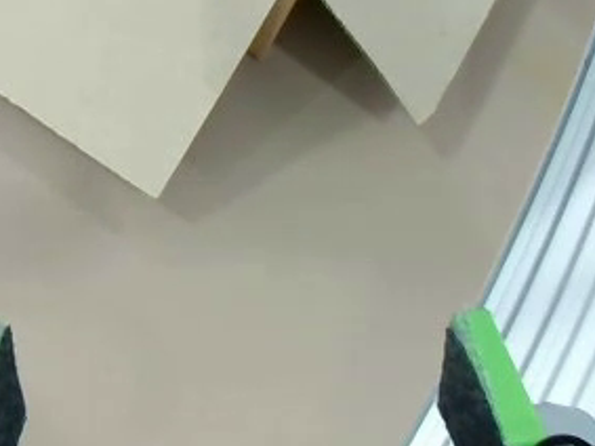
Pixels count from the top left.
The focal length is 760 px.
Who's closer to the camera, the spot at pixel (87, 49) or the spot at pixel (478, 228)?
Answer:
The spot at pixel (87, 49).
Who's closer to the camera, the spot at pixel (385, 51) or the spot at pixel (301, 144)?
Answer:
The spot at pixel (385, 51).
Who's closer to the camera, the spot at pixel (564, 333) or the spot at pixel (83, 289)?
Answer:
The spot at pixel (83, 289).
